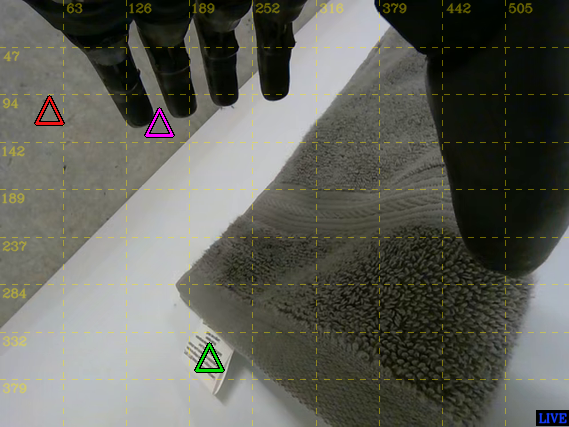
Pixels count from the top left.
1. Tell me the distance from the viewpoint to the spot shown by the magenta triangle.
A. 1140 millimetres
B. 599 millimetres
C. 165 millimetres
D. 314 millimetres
B.
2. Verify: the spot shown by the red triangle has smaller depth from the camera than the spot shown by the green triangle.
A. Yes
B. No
B.
